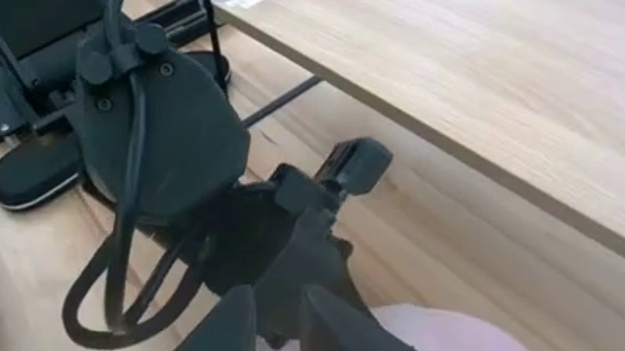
- Report the depth value at point (391, 185).
- ~19 in
- Figure out whether point (416, 162) or point (465, 38) is nearer the camera.
- point (465, 38)
- I'd like the distance from the camera to point (514, 300).
- ~15 in
- Camera distance of point (407, 311)?
- ~15 in
- Distance of point (611, 33) from camera < 20 in? Write 1 for yes and 0 for no.
- 1
- What's the camera's distance to point (44, 18)?
- ~10 in
